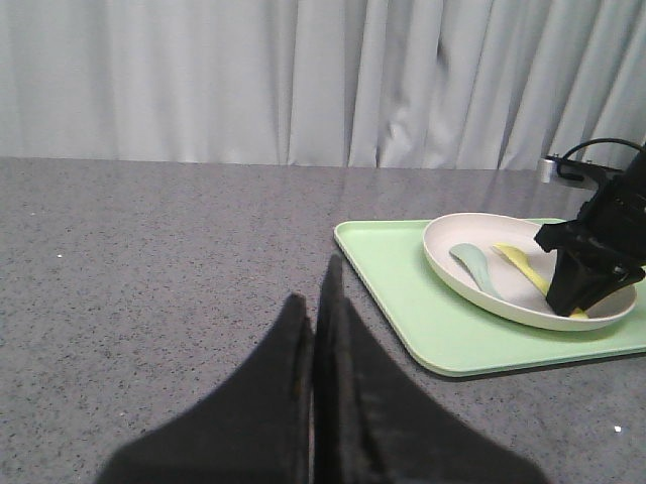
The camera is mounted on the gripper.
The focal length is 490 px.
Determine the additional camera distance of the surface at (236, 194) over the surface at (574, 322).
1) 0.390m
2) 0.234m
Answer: 2
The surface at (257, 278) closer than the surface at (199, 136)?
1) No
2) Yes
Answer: 2
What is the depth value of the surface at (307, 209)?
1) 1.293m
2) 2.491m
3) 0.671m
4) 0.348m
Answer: 3
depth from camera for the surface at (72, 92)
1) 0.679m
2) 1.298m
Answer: 1
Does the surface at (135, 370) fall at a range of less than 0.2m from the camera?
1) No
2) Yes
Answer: 1
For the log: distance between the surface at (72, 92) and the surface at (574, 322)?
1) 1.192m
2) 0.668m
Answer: 2
